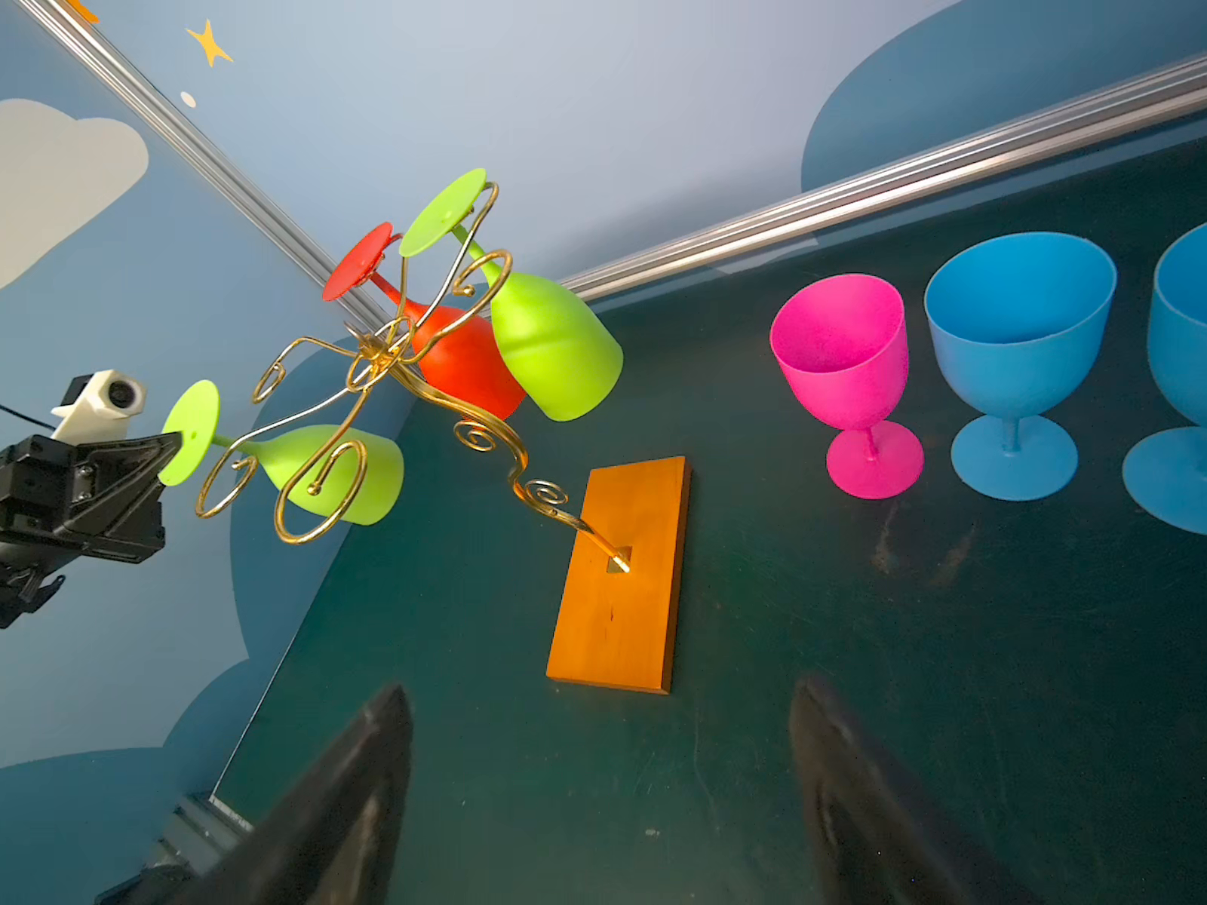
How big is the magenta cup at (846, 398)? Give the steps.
True span ≈ 18.1 cm
Endpoints: (830, 278), (860, 497)
Apparent span = √((860 − 830)² + (497 − 278)²) = 221 px
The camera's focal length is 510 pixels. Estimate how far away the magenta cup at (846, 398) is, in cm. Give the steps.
Depth = focal length × true span ÷ apparent span = 510 × 18.1 ÷ 221 = 41.8 cm
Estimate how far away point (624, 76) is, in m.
0.551
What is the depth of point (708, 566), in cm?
47.2
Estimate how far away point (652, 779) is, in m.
0.397
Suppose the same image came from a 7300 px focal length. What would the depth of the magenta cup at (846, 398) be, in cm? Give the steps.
Depth = focal length × true span ÷ apparent span = 7300 × 18.1 ÷ 221 = 597.9 cm
